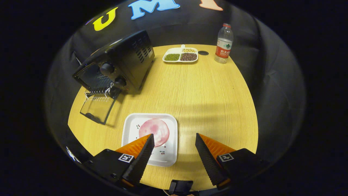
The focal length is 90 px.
What distance is the food at pixel (x=154, y=131) from the camera at? Roughly is fine.
Roughly 19 cm from the viewpoint.
Distance from the desk at pixel (x=201, y=90) to the point at (x=110, y=64)? Roughly is fine.
About 27 cm.
Please tell me the depth of the point at (x=244, y=121) as seen from the camera. Roughly is fine.
Looks like 18 cm.
Say whether the toaster oven at pixel (x=119, y=65) is located less than 9 cm from the camera that shot this. (Y/N)
N
